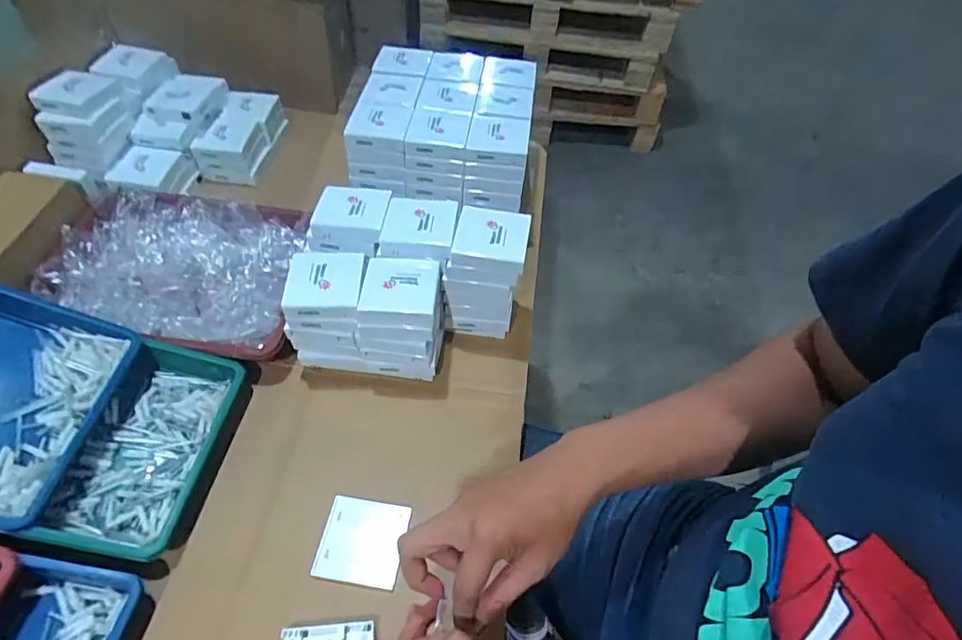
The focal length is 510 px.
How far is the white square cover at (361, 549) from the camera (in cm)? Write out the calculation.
Edges: (371, 500), (351, 585)
Actual size ≈ 9.3 cm
Size in pixels = √((371 − 351)² + (585 − 500)²) = 87 px
Depth = focal length × actual size ÷ size in pixels = 510 × 9.3 ÷ 87 = 54.5 cm
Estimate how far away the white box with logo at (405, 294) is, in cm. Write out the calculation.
Edges: (359, 298), (442, 298)
Actual size ≈ 9.6 cm
Size in pixels = 442 − 359 = 83 px
Depth = focal length × actual size ÷ size in pixels = 510 × 9.6 ÷ 83 = 59.0 cm
